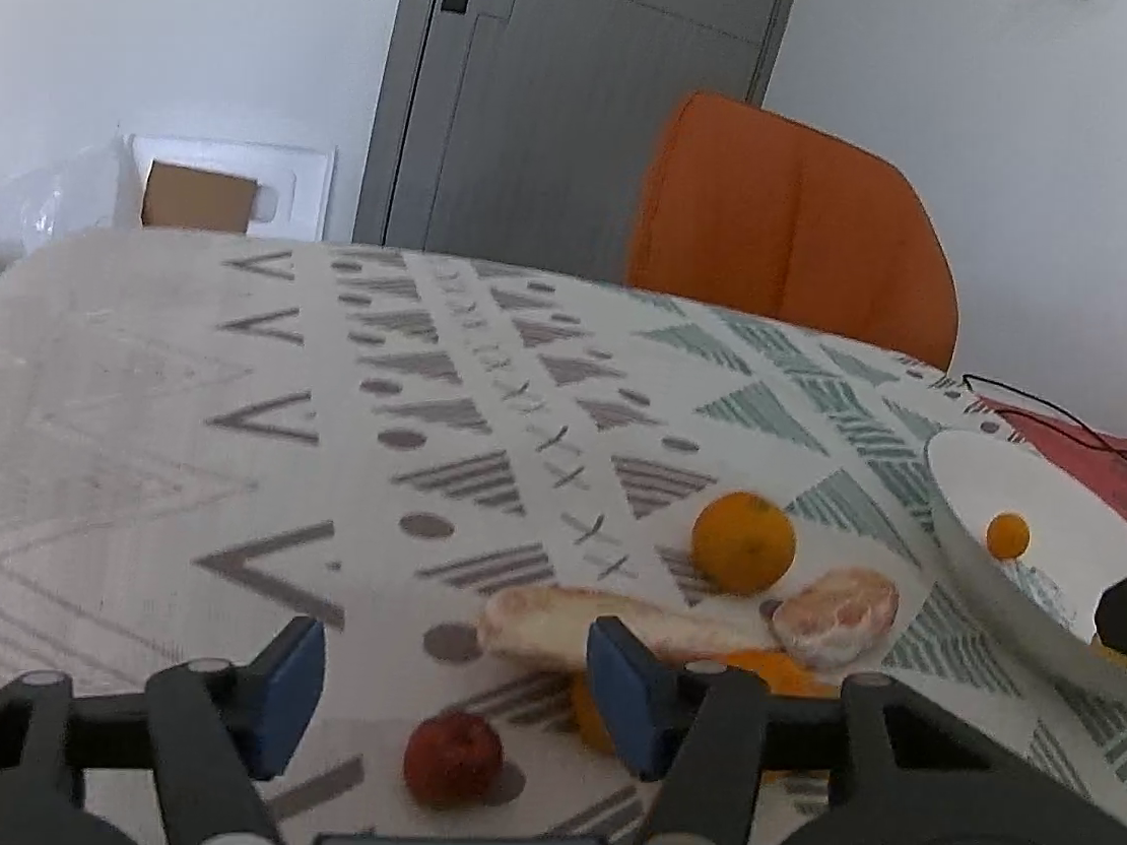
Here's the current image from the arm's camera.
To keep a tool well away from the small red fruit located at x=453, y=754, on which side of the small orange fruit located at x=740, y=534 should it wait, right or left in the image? right
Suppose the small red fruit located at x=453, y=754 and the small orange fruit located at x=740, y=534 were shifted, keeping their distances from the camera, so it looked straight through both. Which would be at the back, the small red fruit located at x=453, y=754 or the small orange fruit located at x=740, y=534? the small orange fruit
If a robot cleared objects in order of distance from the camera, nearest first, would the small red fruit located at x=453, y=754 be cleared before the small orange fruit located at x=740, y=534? yes
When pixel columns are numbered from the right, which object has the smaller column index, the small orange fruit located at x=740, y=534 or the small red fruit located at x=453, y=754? the small orange fruit
